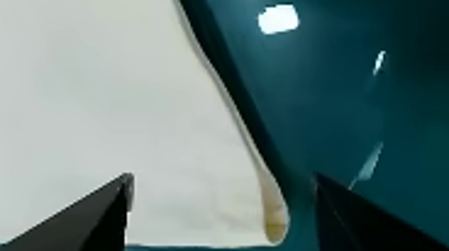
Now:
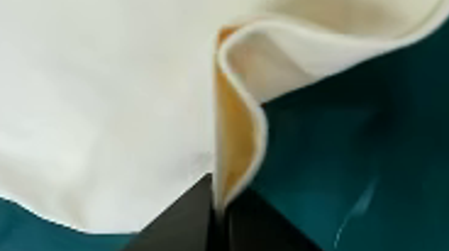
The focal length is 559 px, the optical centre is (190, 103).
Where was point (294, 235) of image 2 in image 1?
on the gripper
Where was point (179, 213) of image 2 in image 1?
on the gripper
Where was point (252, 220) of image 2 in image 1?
on the gripper
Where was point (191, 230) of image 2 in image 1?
on the gripper
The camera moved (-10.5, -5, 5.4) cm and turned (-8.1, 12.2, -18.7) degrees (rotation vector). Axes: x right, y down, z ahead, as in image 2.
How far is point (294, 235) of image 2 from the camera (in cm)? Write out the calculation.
Same point in image 1: it moves with the camera, so can't triangulate
Estimated depth ≈ 12.2 cm
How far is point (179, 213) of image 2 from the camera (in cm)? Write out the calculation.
Same point in image 1: it moves with the camera, so can't triangulate
Estimated depth ≈ 13.4 cm
